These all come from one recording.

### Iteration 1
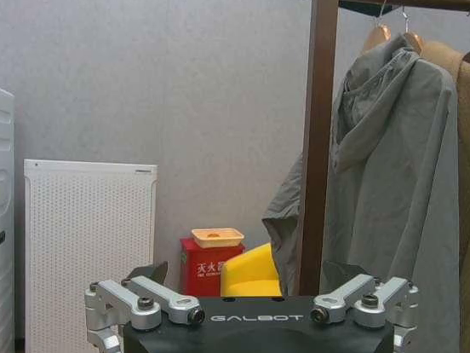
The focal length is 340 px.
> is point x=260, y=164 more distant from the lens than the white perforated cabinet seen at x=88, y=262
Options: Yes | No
Yes
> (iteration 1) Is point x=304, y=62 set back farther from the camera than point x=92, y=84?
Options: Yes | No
Yes
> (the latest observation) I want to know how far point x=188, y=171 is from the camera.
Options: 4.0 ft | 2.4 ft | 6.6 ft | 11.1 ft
6.6 ft

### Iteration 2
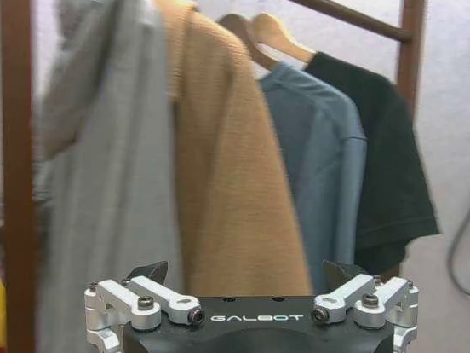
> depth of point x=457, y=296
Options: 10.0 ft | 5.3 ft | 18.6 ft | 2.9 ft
2.9 ft
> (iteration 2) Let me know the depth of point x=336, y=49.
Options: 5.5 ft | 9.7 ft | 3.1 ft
3.1 ft
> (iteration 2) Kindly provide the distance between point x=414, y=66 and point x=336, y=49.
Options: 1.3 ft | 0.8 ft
1.3 ft
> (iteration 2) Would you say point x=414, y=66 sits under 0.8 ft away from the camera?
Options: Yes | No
No
